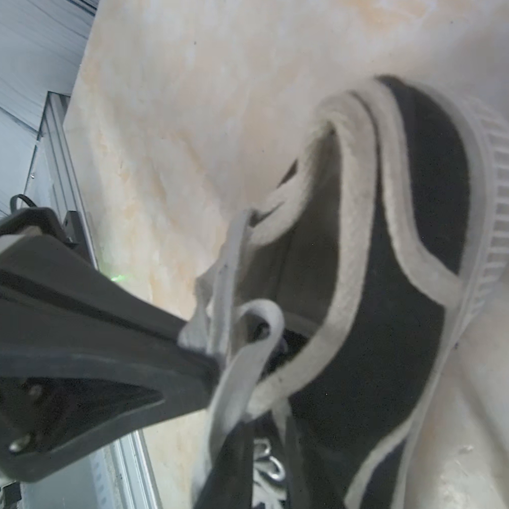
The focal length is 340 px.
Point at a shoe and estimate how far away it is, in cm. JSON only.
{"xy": [342, 292], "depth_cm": 8.1}
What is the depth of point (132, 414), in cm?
10.3
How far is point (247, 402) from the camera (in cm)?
8.8
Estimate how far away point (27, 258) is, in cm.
10.1
